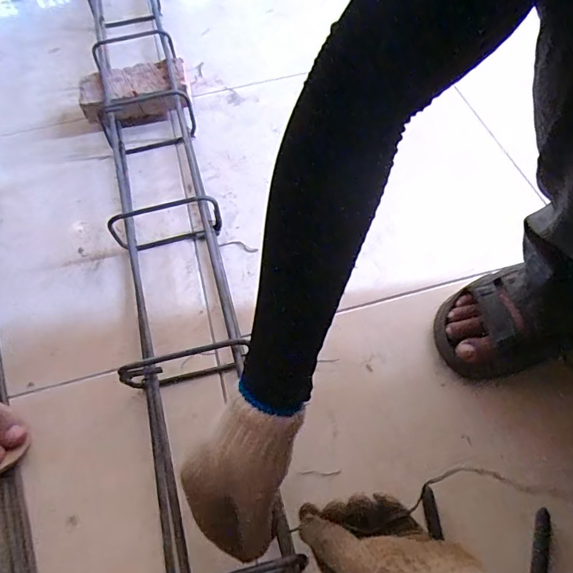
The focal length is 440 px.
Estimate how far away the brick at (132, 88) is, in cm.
72.7
